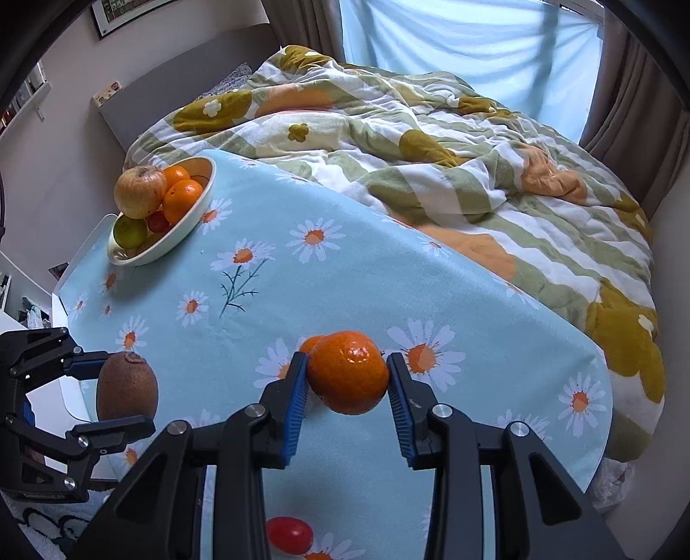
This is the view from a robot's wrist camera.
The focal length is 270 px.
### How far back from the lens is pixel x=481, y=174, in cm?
45.4 cm

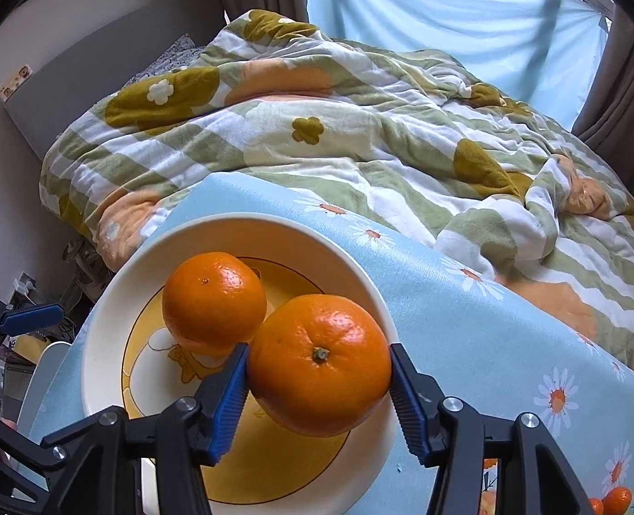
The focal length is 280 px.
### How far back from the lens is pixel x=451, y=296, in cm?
17.9 cm

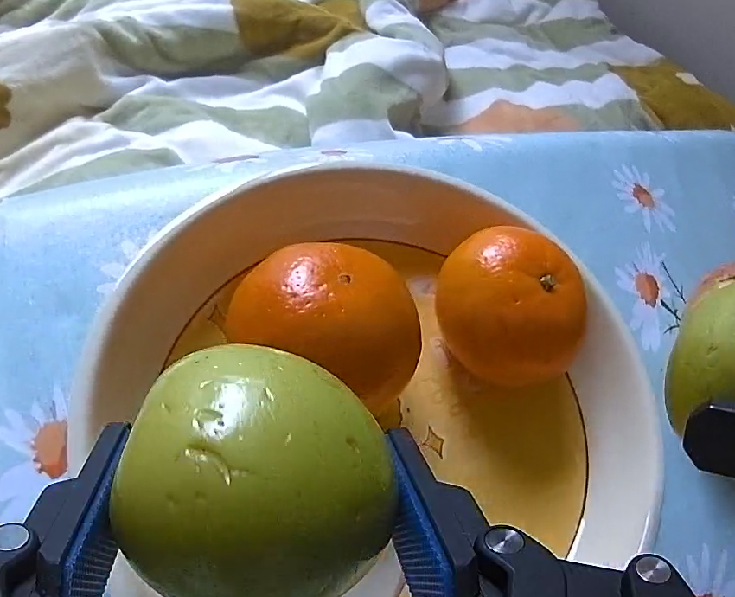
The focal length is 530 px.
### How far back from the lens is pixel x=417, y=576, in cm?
8.6 cm

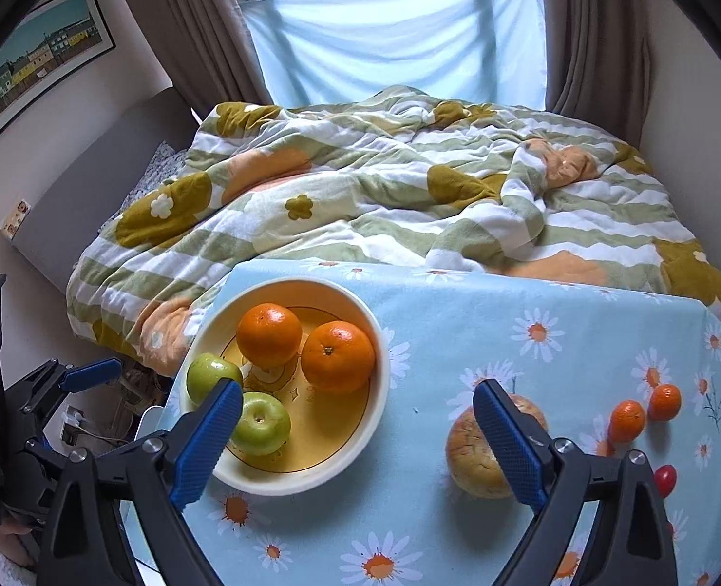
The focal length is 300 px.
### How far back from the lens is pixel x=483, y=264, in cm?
46.2 cm

